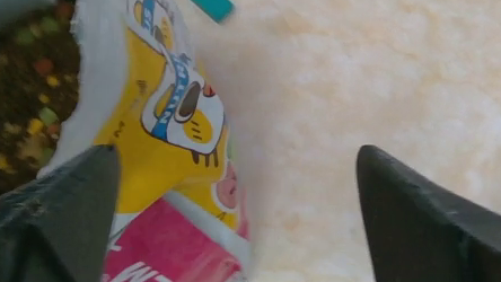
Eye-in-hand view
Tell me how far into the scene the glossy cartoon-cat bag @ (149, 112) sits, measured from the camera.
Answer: About 20.8 cm from the camera.
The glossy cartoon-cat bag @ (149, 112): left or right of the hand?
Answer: My answer: left.
